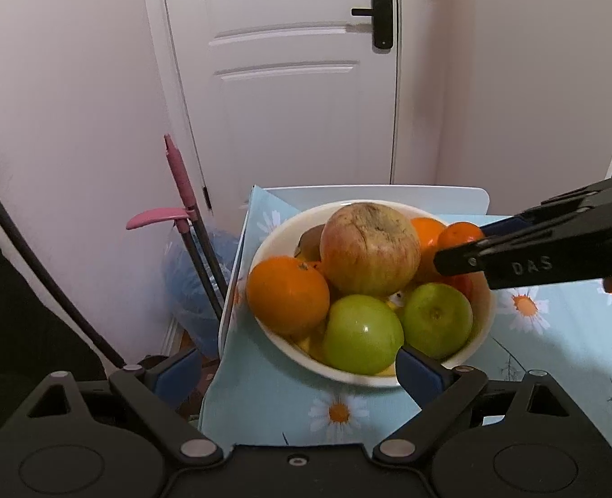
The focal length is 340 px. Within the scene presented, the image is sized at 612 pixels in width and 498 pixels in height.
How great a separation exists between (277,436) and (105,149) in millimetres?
840

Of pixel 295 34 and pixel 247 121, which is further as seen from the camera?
pixel 247 121

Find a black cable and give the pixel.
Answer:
(4, 215)

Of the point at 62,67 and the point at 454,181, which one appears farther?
the point at 454,181

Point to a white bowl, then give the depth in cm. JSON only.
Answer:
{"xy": [481, 318], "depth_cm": 22.3}

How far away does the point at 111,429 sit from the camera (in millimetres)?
57

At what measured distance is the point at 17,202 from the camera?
0.444 m

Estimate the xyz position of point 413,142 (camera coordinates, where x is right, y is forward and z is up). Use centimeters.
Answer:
(41.0, 119.7, 41.1)

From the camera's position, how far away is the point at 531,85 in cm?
56.1

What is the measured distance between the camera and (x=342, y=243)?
216mm

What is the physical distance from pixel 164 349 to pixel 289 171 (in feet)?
2.646

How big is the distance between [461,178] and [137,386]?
116.2 cm

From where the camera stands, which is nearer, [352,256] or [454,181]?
[352,256]

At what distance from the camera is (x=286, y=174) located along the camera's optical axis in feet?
4.284

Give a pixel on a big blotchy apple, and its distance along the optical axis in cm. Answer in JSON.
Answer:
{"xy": [369, 248], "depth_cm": 21.0}

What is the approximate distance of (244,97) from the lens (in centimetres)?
109.6

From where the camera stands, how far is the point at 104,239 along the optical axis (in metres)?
0.748

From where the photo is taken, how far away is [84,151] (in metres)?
0.654

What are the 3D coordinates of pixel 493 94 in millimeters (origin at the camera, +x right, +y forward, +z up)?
(504, 738, 426)

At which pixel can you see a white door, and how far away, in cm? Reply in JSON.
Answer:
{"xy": [284, 74], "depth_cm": 104.4}

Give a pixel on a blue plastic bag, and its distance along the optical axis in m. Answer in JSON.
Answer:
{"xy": [189, 287], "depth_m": 0.870}

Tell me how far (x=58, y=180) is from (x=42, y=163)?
62 millimetres

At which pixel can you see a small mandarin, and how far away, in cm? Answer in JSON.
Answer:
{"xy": [460, 233], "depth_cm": 20.9}
